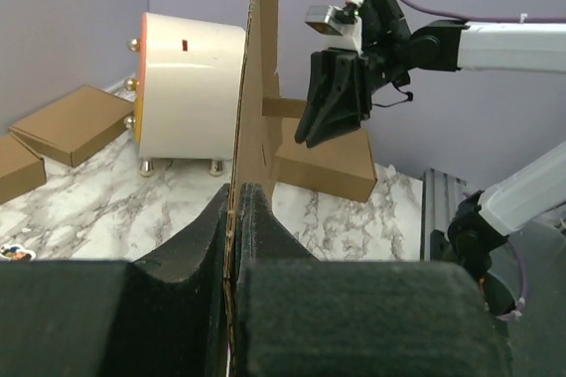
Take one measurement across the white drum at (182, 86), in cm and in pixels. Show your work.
Actual span ≈ 22.7 cm
Opposite edges: (175, 158), (189, 20)
Span in the image = √((189 − 175)² + (158 − 20)²) = 139 px
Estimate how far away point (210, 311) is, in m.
0.059
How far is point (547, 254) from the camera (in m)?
0.734
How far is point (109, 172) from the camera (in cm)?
67.6
